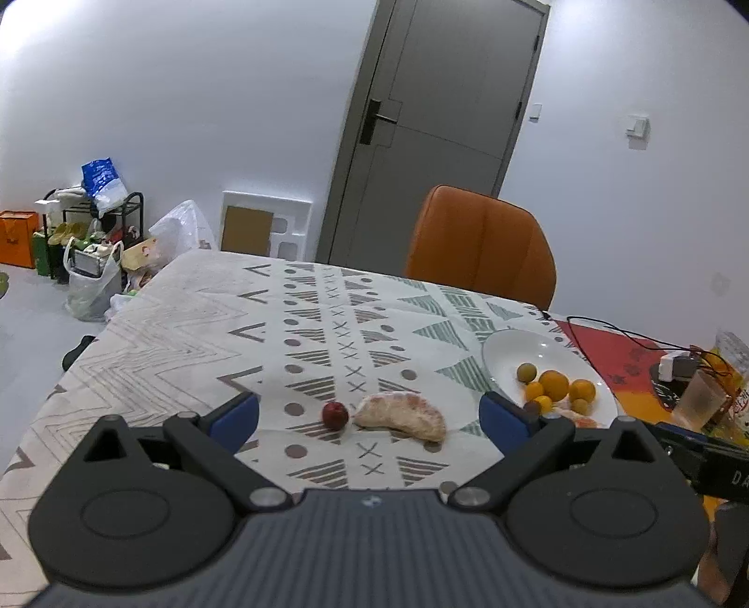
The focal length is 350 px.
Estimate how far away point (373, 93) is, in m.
1.433
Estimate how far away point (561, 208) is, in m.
1.271
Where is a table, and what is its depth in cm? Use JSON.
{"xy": [187, 328], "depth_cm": 35.7}
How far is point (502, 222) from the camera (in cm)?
89.9
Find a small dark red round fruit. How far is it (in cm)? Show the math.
Location: (335, 415)
Endpoints: (320, 416), (349, 416)
Size in the image = 349 - 320 = 29 px
True size ≈ 2.5 cm
Distance = focal length · true size / size in the image = 350 · 2.5 / 29 = 30.2 cm
